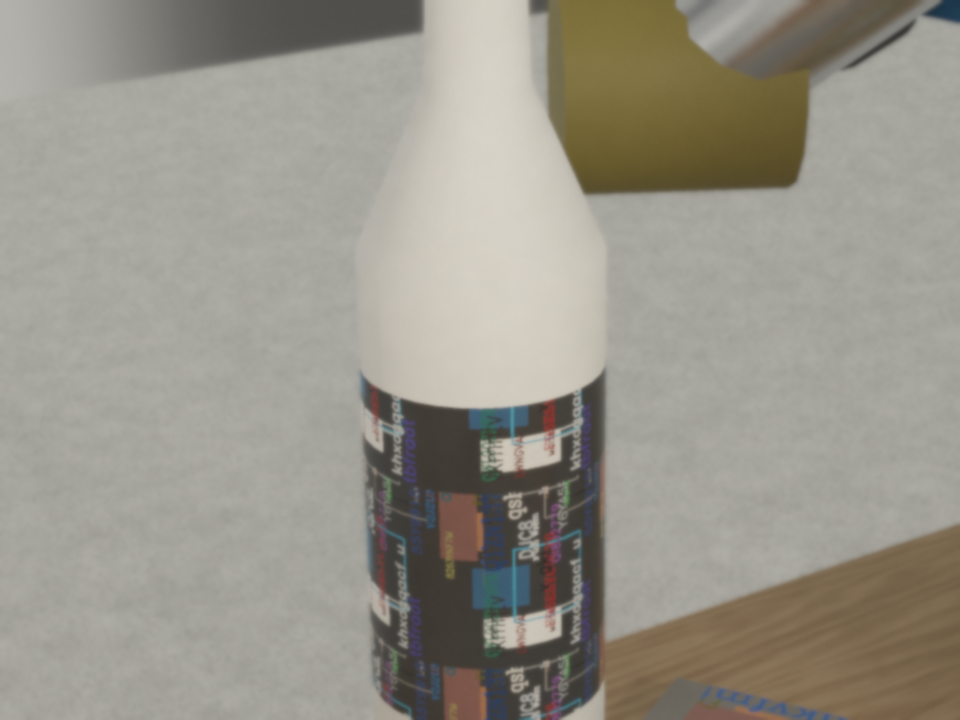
Input: how much further back is the spot at (140, 481) compared to the spot at (571, 690)
Round it.
Output: Looks like 2.3 metres.
Input: Between the spot at (521, 40) and the spot at (959, 48), what's closest to the camera?
Output: The nearer one is the spot at (521, 40).
Input: Next, the distance between the spot at (248, 147) and the spot at (408, 45). Round it.
Output: My estimate is 0.9 metres.
Input: What's the distance to the spot at (248, 147) from the camera position? Round it.
Output: 4.5 metres.
